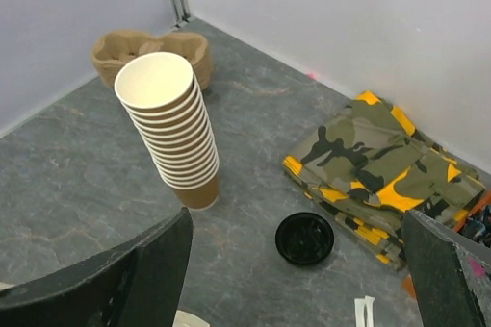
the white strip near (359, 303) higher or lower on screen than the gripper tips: lower
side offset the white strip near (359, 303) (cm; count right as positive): +8.7
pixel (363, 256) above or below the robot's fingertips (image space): below
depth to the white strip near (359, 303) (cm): 54.5
